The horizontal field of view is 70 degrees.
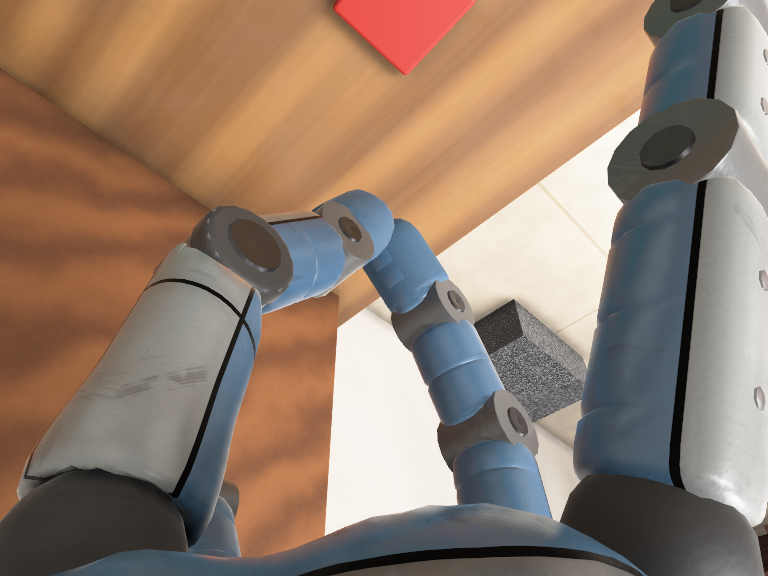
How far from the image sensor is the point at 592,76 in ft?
0.85

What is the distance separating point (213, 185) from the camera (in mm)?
299

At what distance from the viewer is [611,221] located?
129.0 cm

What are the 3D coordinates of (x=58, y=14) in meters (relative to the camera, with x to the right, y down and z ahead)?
(-0.141, -0.119, 0.238)

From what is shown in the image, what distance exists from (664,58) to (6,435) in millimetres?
203

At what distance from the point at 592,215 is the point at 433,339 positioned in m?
1.27

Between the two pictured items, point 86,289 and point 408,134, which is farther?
point 408,134

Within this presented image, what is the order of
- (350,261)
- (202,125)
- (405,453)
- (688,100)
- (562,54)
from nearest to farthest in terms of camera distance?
(688,100) → (350,261) → (562,54) → (202,125) → (405,453)

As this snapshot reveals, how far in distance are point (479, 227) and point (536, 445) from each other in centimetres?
121.5

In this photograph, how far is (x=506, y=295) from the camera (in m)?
1.45

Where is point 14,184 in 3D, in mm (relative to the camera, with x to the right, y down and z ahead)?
(-152, -43, 225)

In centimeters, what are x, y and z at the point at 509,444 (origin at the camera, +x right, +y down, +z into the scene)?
(2.3, 2.9, 10.3)

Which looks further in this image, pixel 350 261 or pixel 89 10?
pixel 89 10

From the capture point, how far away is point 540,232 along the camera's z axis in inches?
51.55

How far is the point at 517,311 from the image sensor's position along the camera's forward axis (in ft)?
4.68

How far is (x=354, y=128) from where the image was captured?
27.7 cm

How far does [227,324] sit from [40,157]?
231 mm

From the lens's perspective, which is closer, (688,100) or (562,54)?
(688,100)

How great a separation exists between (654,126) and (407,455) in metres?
1.26

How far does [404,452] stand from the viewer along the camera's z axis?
1.26 metres

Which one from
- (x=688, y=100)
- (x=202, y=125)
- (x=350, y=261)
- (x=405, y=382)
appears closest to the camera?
(x=688, y=100)

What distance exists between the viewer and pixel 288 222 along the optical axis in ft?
0.29

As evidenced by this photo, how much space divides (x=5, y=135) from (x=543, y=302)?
1375mm
